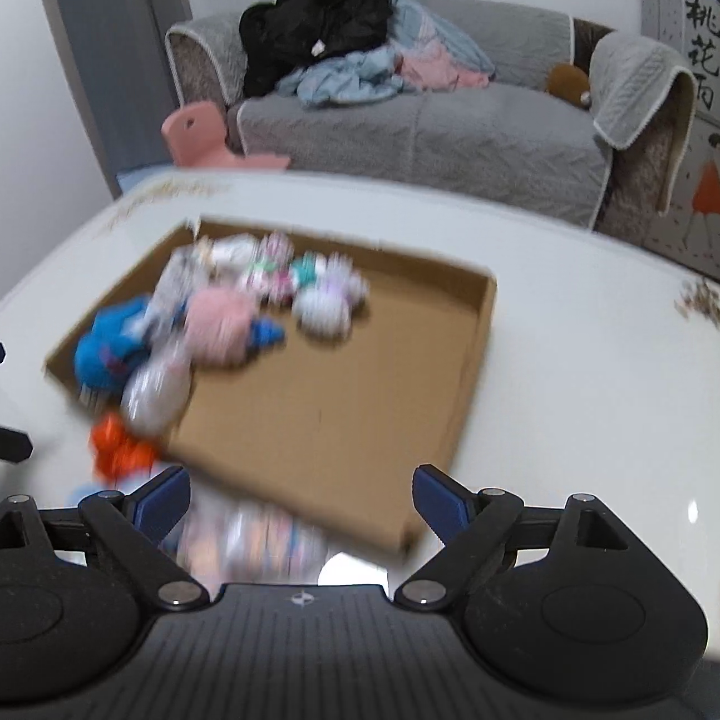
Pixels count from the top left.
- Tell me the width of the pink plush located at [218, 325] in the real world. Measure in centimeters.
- Approximately 5.1 cm.
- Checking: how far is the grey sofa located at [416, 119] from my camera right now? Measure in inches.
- Approximately 36.6 in.
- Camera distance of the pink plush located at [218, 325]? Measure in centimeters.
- Roughly 30.4 cm.
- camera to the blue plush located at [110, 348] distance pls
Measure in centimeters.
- I'd say 28.2 cm.
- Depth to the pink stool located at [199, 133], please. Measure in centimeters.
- About 105.7 cm.
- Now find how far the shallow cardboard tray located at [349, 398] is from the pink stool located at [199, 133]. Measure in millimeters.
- I get 1121 mm.
